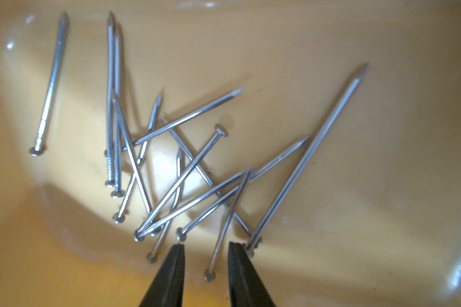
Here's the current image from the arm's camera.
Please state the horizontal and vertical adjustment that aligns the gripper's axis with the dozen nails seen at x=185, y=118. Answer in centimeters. The gripper should go 1.0 centimeters to the left and 6.0 centimeters up.
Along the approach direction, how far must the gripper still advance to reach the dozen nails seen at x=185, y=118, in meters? 0.017 meters forward.
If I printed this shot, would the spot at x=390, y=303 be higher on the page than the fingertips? No.
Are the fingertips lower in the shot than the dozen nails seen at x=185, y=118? Yes.
